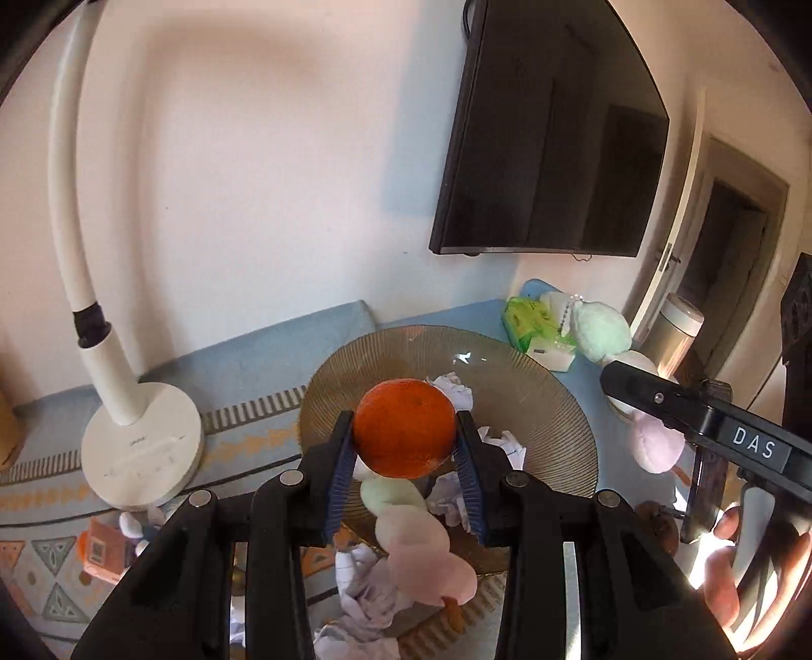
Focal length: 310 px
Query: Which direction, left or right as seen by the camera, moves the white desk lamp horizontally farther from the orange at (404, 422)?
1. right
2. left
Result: 2
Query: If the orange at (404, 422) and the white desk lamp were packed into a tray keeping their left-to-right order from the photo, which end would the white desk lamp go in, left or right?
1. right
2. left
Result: 2
